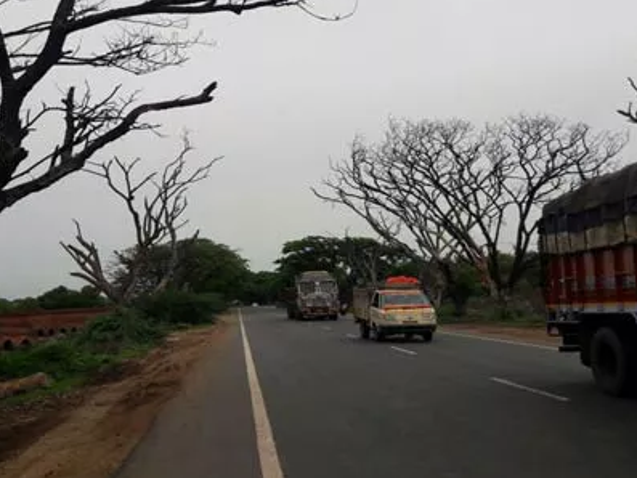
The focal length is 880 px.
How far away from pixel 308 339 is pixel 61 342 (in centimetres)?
985

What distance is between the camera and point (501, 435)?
32.4 ft

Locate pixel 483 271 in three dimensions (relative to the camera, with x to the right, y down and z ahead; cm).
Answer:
(833, 166, 4509)

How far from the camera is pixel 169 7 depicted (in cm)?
1397

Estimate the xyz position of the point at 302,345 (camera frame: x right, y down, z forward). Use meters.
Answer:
(-0.52, 3.40, 28.11)

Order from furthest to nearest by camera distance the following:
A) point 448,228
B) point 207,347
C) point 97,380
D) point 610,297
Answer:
point 448,228
point 207,347
point 97,380
point 610,297

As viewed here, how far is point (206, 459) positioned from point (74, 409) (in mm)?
5313

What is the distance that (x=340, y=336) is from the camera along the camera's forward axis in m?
33.8

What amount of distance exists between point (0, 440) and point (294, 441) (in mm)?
3727

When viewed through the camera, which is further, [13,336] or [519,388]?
[13,336]

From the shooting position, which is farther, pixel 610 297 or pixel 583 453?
pixel 610 297

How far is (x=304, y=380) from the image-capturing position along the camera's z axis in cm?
1675

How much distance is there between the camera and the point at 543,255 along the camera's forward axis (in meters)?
15.2

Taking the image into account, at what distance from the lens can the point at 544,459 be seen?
27.7 feet

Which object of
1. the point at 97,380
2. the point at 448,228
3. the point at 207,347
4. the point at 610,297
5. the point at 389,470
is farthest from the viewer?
the point at 448,228

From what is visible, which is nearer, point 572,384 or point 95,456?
point 95,456

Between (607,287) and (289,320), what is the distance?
47.8 meters

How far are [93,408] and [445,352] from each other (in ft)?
38.5

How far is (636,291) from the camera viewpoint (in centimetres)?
1191

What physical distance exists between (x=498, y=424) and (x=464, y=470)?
108 inches

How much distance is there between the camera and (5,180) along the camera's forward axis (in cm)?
1399

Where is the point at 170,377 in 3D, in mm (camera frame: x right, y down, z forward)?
(-3080, 2895, 18278)

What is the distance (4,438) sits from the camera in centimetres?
1079
